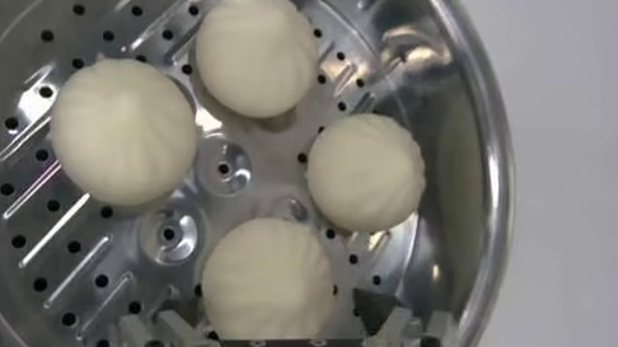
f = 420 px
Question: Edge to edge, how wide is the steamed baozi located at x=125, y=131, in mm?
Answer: ~70 mm

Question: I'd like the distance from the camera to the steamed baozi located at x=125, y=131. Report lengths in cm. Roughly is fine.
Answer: ~20 cm

